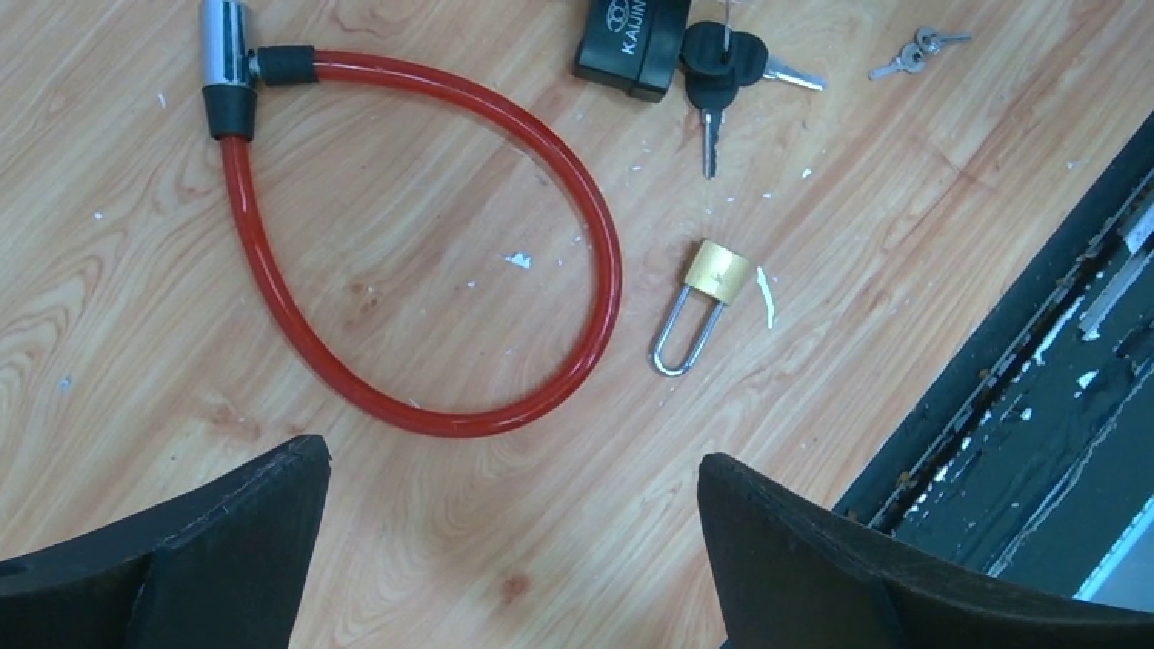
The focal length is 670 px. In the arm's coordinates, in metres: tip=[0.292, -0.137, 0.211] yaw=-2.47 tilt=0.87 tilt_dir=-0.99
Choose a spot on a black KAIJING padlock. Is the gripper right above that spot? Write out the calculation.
Black KAIJING padlock: pixel (630, 45)
Spot straight below the gripper: (475, 408)
Error right in the image: about 0.071 m
Error up in the image: about 0.179 m
Image right, in the arm's axes = (cos(yaw), sin(yaw)) = (cos(-2.47), sin(-2.47)) = (-0.783, -0.622)
Image up, in the arm's axes = (-sin(yaw), cos(yaw)) = (0.622, -0.783)
Move = error right * image right + error up * image up = 0.071 * (-0.783, -0.622) + 0.179 * (0.622, -0.783) = (0.056, -0.184) m
Target = tip + move = (0.292, -0.137) + (0.056, -0.184) = (0.348, -0.321) m
Length of the move = sqrt(0.056^2 + (-0.184)^2) = 0.192 m
Lined up (within 0.02 m)? 0.192 >= 0.02, so no
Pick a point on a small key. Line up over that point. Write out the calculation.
Small key: pixel (911, 60)
Spot straight below the gripper: (475, 408)
Error right in the image: about 0.238 m
Error up in the image: about 0.197 m
Image right, in the arm's axes = (cos(yaw), sin(yaw)) = (cos(-2.47), sin(-2.47)) = (-0.783, -0.622)
Image up, in the arm's axes = (-sin(yaw), cos(yaw)) = (0.622, -0.783)
Move = error right * image right + error up * image up = 0.238 * (-0.783, -0.622) + 0.197 * (0.622, -0.783) = (-0.064, -0.302) m
Target = tip + move = (0.292, -0.137) + (-0.064, -0.302) = (0.228, -0.439) m
Length of the move = sqrt((-0.064)^2 + (-0.302)^2) = 0.309 m
Lined up before the move (within 0.02 m)? 0.309 >= 0.02, so no
